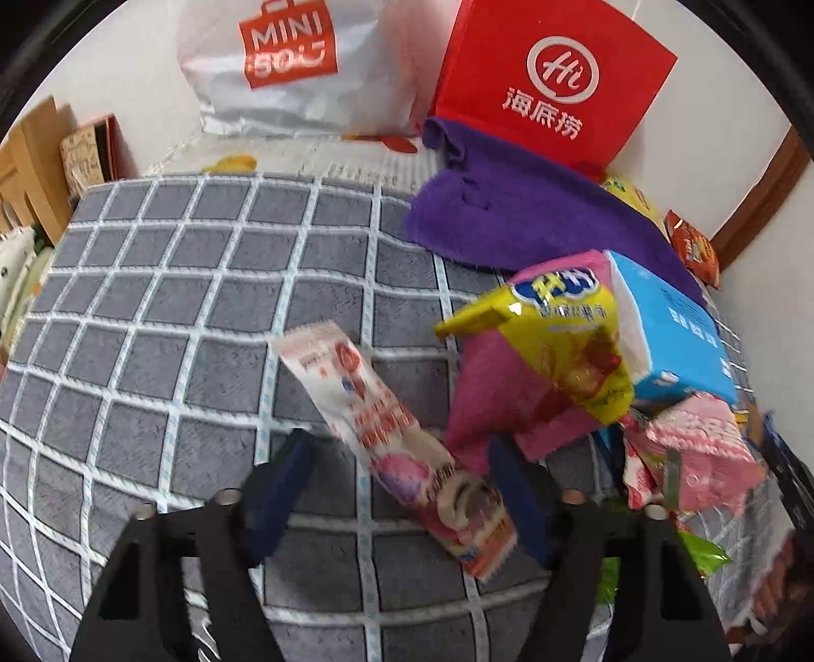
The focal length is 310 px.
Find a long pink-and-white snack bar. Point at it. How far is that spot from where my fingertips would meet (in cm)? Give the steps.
Where the fingertips would meet: at (400, 435), depth: about 13.1 cm
Long pink-and-white snack bar: at (386, 433), depth: about 10.7 cm
Ahead = object depth - fingertip depth = 10.7 - 13.1 = -2.4 cm
Right of the fingertips: about -0.5 cm
Down from the fingertips: about -0.7 cm
Total distance = sqrt(ahead^2 + right^2 + down^2) = sqrt((-2.4)^2 + (-0.5)^2 + (-0.7)^2) = 2.5 cm
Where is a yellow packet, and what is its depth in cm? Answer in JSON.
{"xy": [558, 336], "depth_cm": 10.3}
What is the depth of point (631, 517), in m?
0.062
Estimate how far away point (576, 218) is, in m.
0.279
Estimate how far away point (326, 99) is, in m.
0.218
